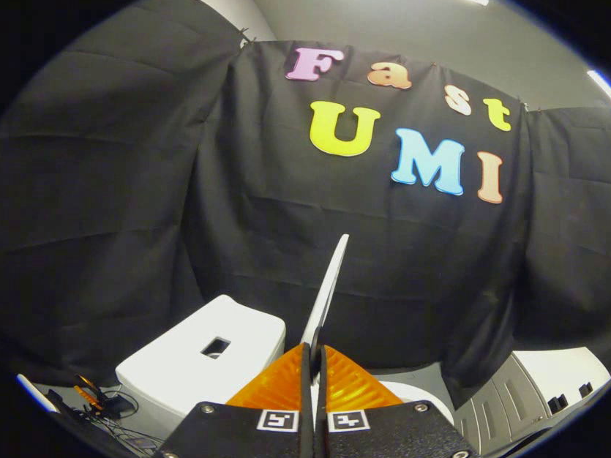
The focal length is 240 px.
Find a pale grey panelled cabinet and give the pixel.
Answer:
[503,406]

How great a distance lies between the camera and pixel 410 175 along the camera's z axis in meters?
0.964

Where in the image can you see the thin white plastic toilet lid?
(329,290)

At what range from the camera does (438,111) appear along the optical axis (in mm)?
964

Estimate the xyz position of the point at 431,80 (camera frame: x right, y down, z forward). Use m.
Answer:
(0.692, -1.007, 0.977)

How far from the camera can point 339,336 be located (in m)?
1.011

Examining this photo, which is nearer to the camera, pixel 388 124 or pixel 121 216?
pixel 121 216

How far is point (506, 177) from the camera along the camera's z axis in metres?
0.914

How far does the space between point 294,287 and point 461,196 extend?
0.909 m

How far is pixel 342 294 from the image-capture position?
995mm

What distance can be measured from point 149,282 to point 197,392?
78.4 cm

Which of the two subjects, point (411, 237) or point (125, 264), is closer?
point (125, 264)

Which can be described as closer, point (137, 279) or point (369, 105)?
point (137, 279)

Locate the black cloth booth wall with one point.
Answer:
(138, 194)

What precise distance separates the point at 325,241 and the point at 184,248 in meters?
0.660

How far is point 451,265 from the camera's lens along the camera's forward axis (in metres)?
0.952

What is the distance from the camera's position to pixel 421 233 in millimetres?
957

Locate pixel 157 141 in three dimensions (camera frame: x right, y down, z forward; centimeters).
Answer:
(-61.1, -42.6, 79.2)

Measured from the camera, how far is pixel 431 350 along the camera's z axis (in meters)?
1.004

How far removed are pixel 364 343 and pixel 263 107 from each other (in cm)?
141.7

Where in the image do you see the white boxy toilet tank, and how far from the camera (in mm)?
(181, 365), 255 mm
